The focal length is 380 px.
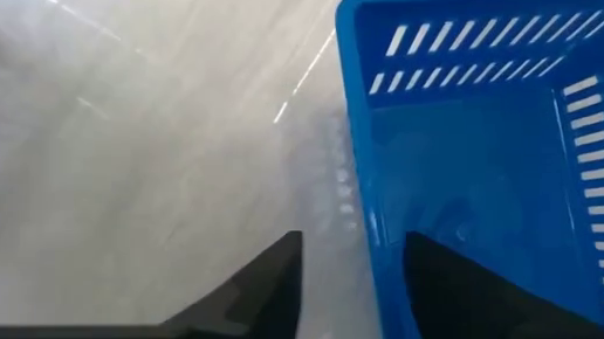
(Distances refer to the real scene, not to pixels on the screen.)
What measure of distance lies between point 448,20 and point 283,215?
0.09 metres

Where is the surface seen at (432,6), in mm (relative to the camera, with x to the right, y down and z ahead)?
(36, -44, 103)

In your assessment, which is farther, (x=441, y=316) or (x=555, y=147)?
(x=555, y=147)

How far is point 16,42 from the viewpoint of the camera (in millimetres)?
153

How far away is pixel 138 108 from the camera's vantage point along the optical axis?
151 millimetres

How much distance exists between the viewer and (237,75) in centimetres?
15.6

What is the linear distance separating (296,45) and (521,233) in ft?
0.41

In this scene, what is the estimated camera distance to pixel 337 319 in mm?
143

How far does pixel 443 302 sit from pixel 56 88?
0.16 metres

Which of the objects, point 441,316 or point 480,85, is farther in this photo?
point 480,85

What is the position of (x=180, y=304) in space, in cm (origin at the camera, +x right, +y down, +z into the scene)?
(-4.5, 5.0, 14.1)

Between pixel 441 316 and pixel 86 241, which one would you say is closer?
pixel 441 316

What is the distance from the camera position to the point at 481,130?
6.43 inches

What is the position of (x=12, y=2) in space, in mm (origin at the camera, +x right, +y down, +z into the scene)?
(-113, -65, 155)

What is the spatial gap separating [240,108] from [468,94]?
3.86 inches

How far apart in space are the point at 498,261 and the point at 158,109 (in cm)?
15.1

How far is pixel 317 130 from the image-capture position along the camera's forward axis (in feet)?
0.51

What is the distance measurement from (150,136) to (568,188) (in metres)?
0.18

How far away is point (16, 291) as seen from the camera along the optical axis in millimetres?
139

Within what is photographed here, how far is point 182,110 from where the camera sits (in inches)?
5.99

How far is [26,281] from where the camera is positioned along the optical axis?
0.14 meters
